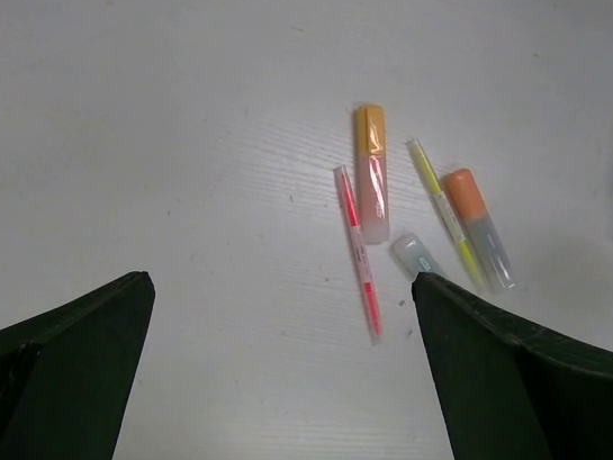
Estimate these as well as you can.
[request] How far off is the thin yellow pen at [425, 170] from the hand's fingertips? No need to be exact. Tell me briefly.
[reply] I estimate 28 cm.
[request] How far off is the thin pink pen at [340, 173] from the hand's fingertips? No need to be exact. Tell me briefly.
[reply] I estimate 23 cm.
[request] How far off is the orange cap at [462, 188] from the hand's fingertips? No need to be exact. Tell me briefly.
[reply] I estimate 28 cm.
